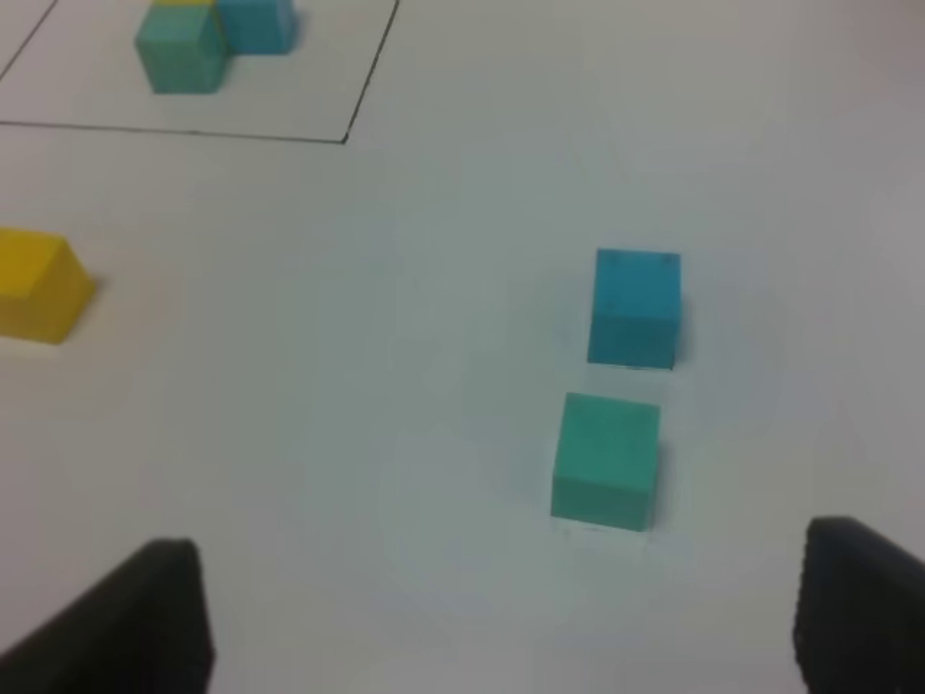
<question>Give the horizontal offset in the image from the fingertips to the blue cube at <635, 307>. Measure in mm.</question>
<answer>right 83</answer>
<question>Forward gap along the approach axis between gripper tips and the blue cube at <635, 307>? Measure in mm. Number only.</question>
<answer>276</answer>
